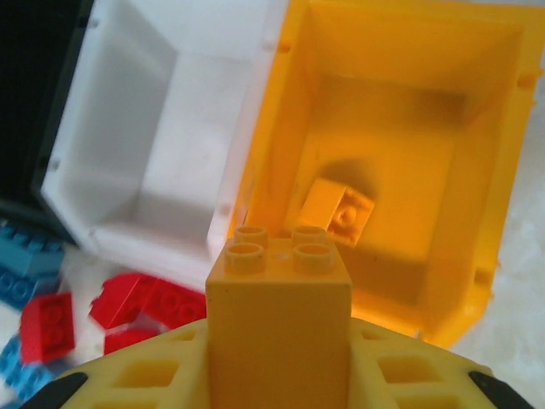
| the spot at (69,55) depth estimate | 209 mm |
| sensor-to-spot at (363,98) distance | 239 mm |
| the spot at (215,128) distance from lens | 265 mm |
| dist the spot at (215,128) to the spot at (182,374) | 223 mm |
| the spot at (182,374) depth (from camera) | 62 mm |
